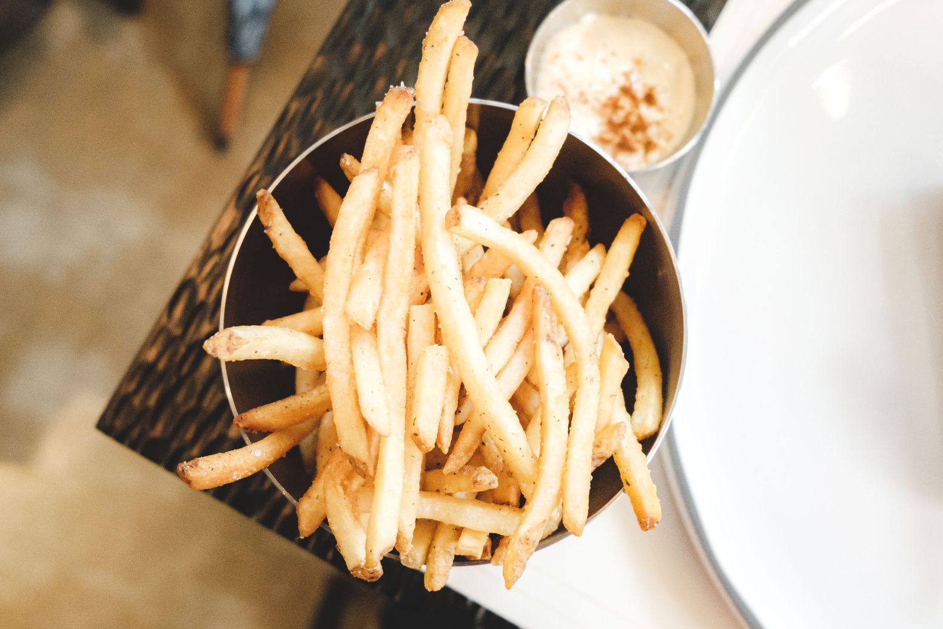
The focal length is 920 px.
- Estimate the distance from the camera to the spot at pixel (781, 220). Report lengths in millimetres.
- around 299 millimetres
- Measure how far the aioli sauce at (621, 86) and the pile of french fries at (450, 341) are from each other. Report lengths in millimetres.
- around 128 millimetres
- the depth at the aioli sauce at (621, 86) in millimetres?
- around 294 millimetres
- Distance, the spot at pixel (754, 198) to the spot at pixel (781, 220) in millimetres?
- around 11 millimetres
- depth from camera for the pile of french fries at (450, 341)
Report lengths in millimetres.
- around 200 millimetres
- How far back from the lens is the spot at pixel (897, 436) in millimetres?
- around 294 millimetres
- Depth estimate for the spot at pixel (740, 393), please. Report lengths in millimetres.
- around 287 millimetres
- what is distance between the spot at pixel (740, 393) and the spot at pixel (897, 436)
Report lengths in millimetres.
- around 55 millimetres
